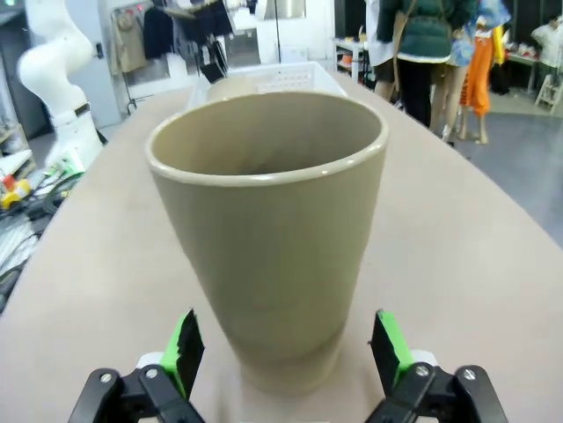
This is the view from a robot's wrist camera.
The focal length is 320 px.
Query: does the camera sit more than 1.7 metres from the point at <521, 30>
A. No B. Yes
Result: B
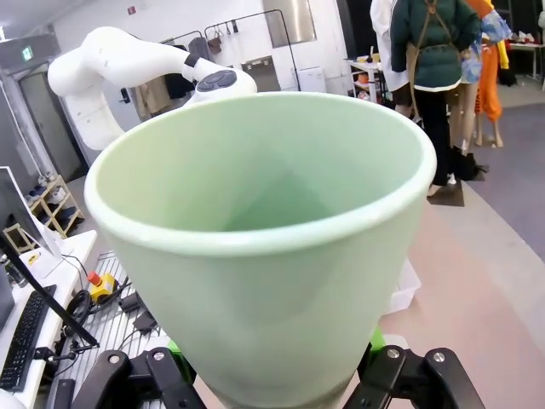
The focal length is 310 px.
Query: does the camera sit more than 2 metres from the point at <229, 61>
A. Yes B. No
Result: A
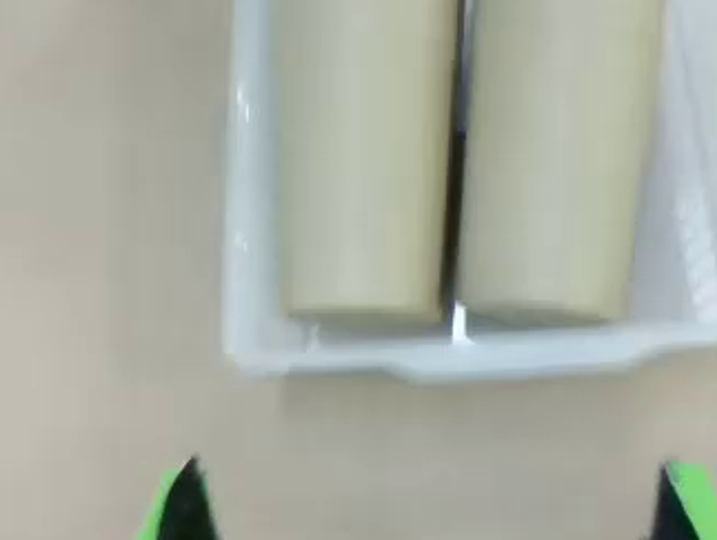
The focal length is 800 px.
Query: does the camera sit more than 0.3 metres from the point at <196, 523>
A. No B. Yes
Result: A
